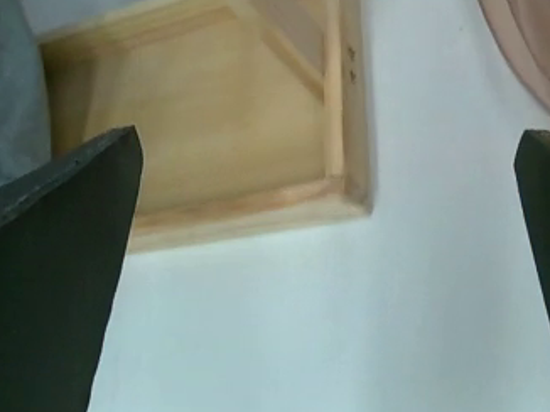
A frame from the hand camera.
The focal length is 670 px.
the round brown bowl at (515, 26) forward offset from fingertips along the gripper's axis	27 centimetres
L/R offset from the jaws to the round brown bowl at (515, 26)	14 centimetres right
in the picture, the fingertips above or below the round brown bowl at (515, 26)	below
